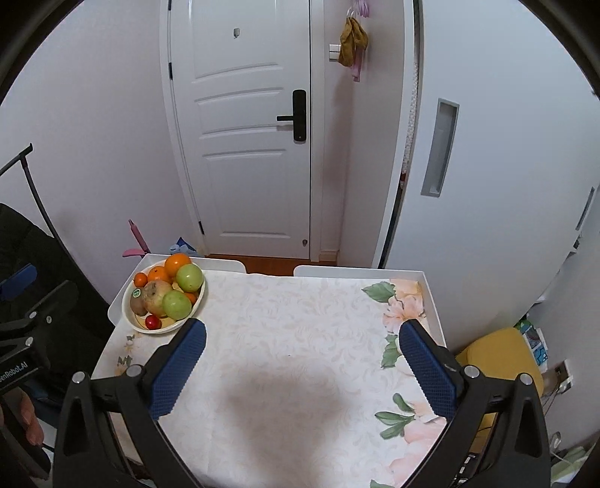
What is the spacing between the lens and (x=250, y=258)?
1617 millimetres

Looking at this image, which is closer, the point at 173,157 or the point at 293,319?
the point at 293,319

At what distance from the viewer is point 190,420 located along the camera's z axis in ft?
0.81

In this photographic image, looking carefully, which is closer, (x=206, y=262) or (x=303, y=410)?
(x=303, y=410)

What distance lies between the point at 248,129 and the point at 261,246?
2.584 ft

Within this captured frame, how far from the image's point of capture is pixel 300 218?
138.8 centimetres

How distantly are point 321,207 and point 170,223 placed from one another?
91.2 cm

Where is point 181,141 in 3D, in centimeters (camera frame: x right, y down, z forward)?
(-68.7, -66.0, 108.1)

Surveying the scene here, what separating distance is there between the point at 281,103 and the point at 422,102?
87.1cm

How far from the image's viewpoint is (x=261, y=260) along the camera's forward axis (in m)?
1.60

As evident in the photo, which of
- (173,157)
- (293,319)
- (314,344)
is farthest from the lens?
(173,157)

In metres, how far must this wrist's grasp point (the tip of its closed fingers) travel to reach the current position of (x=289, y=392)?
0.23

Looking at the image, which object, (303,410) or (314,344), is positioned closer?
(303,410)

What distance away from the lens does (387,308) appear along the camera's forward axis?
0.41 m

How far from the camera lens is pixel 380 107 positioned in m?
0.42

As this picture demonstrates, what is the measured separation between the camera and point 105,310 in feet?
1.77

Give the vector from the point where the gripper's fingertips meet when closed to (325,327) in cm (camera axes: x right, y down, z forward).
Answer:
(4.2, 8.9, 25.5)

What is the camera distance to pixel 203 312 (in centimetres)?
40.6

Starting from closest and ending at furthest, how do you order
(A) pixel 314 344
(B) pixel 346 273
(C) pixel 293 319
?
1. (A) pixel 314 344
2. (C) pixel 293 319
3. (B) pixel 346 273

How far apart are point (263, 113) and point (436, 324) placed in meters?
1.13

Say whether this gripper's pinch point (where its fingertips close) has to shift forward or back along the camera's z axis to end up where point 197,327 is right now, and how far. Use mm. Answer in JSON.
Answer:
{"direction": "back", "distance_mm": 33}

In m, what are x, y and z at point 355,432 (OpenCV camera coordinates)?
(0.076, 0.246, 0.243)

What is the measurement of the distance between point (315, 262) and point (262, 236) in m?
0.41

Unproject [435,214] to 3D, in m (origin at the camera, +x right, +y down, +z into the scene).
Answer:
(0.286, -0.086, 0.422)

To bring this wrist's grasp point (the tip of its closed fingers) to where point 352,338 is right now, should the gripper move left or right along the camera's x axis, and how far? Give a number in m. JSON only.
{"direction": "right", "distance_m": 0.087}

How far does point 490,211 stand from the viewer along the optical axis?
1.277 ft

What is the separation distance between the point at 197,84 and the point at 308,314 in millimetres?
1228
